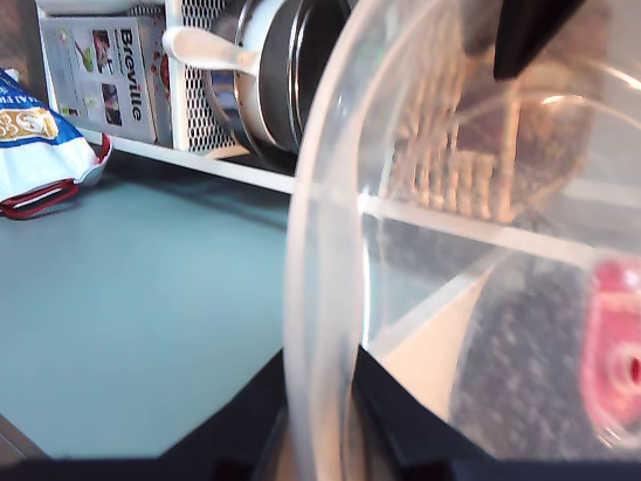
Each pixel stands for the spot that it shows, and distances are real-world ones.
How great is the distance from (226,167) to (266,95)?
0.112 m

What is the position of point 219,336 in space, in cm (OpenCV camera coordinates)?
(-8.3, 7.8, 43.3)

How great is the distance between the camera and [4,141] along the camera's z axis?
738mm

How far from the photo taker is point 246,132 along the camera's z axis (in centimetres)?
66.4

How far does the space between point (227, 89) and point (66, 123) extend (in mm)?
333

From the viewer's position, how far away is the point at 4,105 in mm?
761

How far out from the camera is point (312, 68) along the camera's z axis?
2.070 ft

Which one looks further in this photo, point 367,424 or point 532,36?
point 532,36

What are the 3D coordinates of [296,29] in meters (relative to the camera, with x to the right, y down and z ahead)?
(-0.026, -0.230, 0.582)

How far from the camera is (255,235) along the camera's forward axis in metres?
0.647

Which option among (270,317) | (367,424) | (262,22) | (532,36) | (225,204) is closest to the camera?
(367,424)

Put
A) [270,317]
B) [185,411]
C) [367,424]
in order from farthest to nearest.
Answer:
[270,317] → [185,411] → [367,424]

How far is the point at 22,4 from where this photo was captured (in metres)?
0.851

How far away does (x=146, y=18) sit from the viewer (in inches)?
27.14

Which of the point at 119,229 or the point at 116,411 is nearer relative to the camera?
the point at 116,411

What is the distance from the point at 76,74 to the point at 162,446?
68.6 centimetres

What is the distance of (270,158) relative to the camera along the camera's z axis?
2.234ft

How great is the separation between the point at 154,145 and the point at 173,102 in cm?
9.3

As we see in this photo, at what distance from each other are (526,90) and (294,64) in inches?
16.43

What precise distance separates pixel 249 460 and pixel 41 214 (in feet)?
2.425

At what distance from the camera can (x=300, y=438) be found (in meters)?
0.099

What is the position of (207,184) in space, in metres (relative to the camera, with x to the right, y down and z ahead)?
(-0.183, -0.091, 0.862)

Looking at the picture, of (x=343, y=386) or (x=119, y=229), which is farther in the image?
(x=119, y=229)
